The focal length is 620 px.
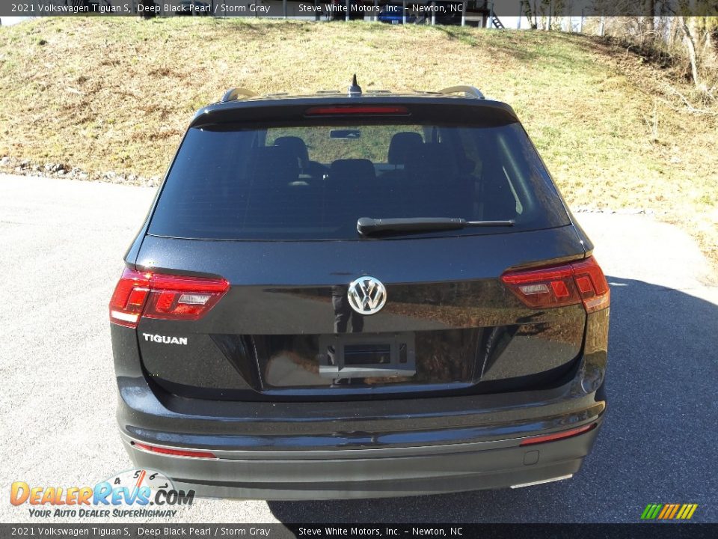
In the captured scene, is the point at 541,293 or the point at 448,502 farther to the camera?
the point at 448,502

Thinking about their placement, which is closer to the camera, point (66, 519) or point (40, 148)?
point (66, 519)

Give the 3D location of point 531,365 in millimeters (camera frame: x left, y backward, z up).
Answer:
(-617, -2213, -344)

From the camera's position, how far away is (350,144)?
10.1 feet

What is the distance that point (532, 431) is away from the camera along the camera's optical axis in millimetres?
2174

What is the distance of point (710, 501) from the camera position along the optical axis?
2.88 m

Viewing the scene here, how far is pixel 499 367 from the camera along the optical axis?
7.18ft

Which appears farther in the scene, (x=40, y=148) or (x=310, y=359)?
(x=40, y=148)

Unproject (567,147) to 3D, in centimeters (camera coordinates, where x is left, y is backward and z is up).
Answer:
(-570, -1692, 333)

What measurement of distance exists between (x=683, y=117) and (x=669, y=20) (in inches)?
232

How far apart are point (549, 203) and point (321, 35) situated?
87.7ft

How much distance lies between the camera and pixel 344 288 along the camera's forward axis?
207 cm

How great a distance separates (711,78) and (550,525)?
23393 mm

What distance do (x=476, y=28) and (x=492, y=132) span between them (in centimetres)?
2922

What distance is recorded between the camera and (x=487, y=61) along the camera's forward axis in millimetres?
24359

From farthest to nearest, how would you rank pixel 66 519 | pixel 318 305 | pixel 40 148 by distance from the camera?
pixel 40 148 → pixel 66 519 → pixel 318 305

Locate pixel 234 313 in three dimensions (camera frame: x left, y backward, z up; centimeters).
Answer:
(42, -211, -15)

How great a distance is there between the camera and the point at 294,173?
246 centimetres

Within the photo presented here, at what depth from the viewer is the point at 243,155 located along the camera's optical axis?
2461mm

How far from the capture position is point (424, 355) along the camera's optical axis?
85.0 inches

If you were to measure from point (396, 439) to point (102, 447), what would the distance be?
6.58 ft

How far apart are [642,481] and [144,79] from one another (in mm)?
22620

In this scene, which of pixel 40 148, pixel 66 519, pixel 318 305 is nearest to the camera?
pixel 318 305
